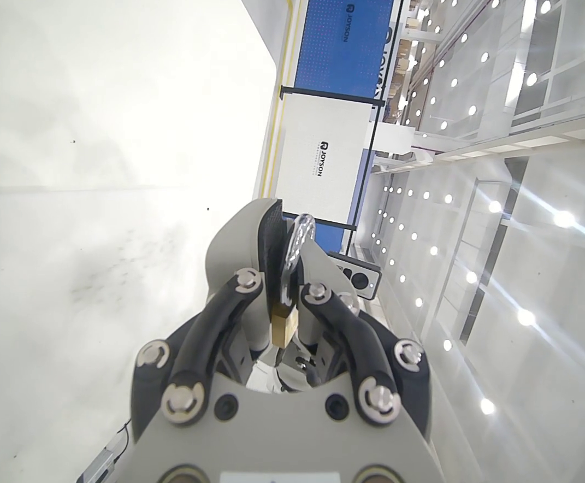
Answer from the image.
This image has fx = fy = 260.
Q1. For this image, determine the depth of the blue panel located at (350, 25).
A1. It's about 2.44 m away.

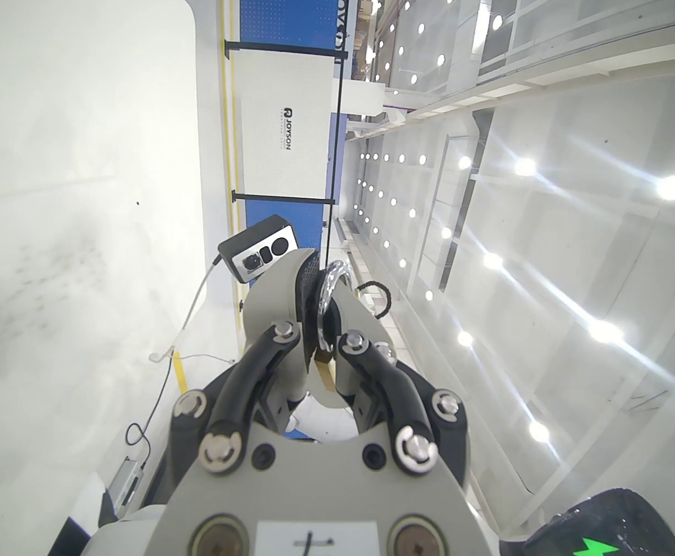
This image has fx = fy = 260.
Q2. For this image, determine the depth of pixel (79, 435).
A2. It's about 0.26 m away.

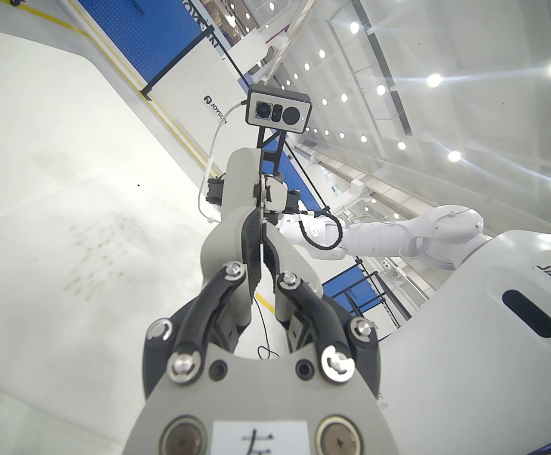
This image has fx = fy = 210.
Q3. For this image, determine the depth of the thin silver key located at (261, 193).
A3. It's about 0.14 m away.

